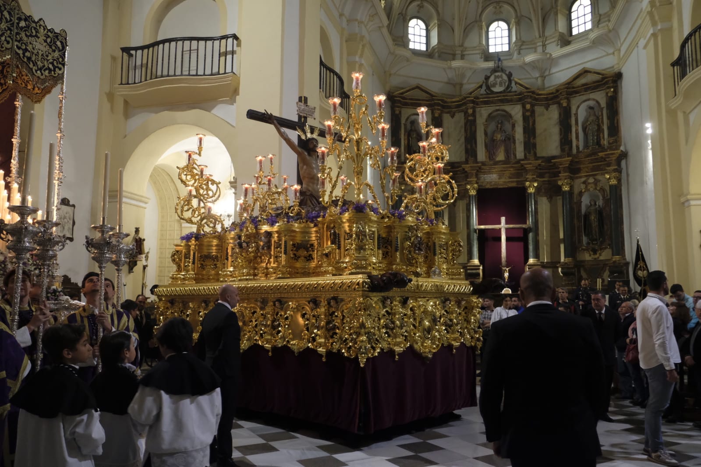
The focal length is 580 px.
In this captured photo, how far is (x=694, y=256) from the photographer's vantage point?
12.4 meters

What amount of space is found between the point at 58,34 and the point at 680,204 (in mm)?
12717

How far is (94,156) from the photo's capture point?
37.9 feet

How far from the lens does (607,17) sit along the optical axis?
1755cm

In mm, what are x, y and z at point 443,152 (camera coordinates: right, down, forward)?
(993, -867, 6164)

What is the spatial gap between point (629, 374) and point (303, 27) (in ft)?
26.8

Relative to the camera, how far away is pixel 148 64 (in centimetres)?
1185

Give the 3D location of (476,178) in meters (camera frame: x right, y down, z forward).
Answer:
(4.06, -1.78, 18.67)

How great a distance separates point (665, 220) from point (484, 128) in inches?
289

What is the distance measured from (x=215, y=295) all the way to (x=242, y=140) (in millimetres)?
4516

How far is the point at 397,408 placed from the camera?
5.50m

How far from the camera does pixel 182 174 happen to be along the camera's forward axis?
7.95m

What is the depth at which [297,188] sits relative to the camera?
6.77 m

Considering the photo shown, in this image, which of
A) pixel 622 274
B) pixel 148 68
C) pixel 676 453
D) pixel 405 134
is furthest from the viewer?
pixel 405 134

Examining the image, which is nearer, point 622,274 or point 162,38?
point 162,38

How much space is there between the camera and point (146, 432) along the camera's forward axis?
10.1 feet

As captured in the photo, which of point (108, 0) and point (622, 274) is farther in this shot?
point (622, 274)

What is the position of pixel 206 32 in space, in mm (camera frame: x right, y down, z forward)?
(-3145, -4385, 12586)

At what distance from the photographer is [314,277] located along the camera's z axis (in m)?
5.78

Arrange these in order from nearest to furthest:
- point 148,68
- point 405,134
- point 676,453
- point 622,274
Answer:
1. point 676,453
2. point 148,68
3. point 622,274
4. point 405,134

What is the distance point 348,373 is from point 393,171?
2075 millimetres

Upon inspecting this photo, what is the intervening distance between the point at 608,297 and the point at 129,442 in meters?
14.3
